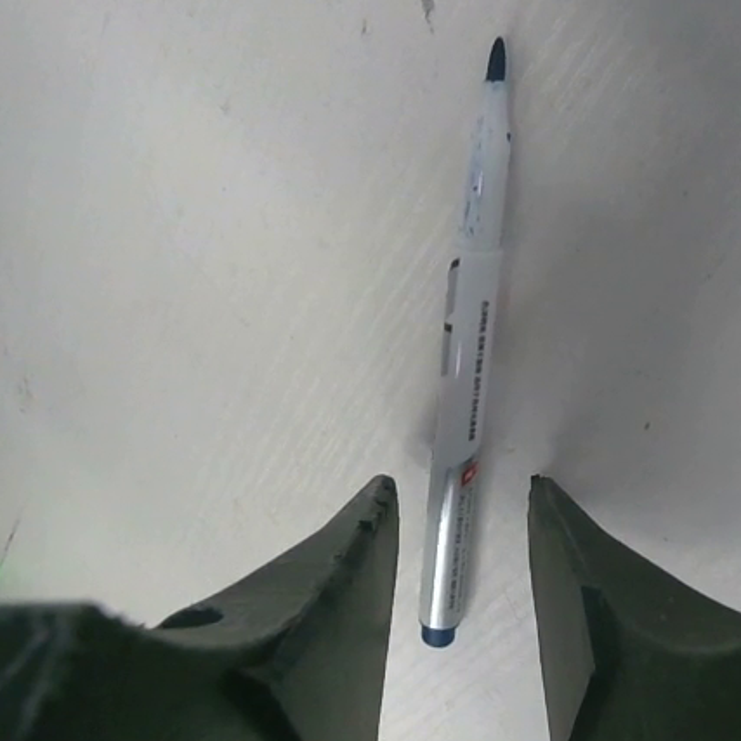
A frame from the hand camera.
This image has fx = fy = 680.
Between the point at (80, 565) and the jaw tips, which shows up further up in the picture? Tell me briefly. In the picture, the jaw tips appear further up.
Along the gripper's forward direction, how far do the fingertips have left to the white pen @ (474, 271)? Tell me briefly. Estimated 1.0 in.
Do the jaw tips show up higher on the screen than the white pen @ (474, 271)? No.
